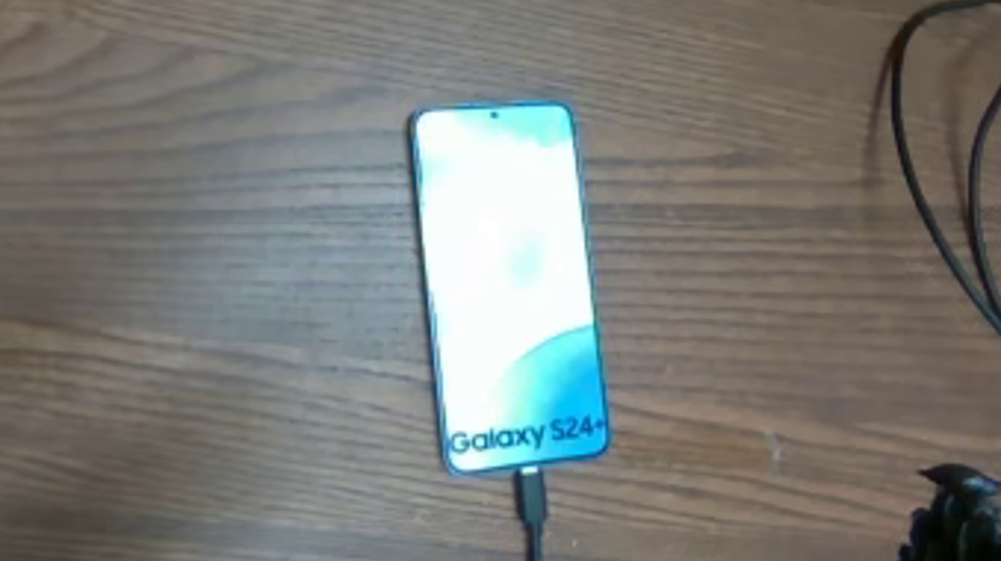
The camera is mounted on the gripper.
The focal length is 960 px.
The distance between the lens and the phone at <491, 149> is 42.1 centimetres.
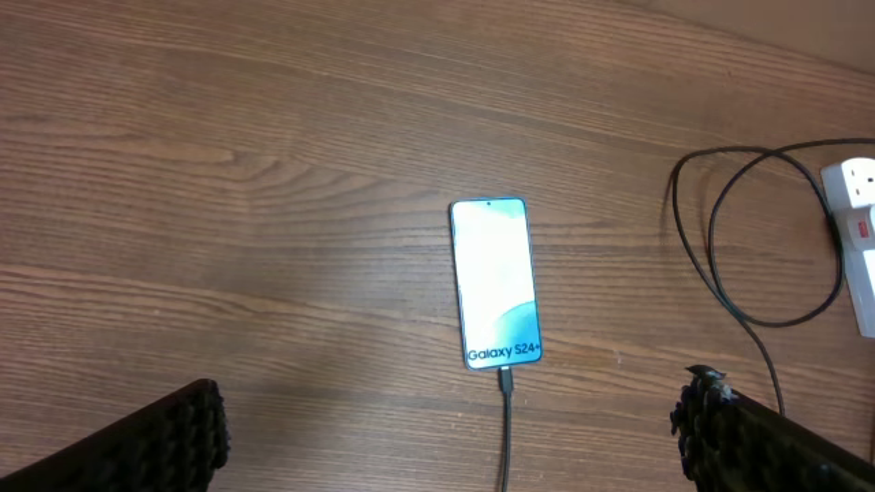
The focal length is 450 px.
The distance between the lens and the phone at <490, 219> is 42.2 centimetres.
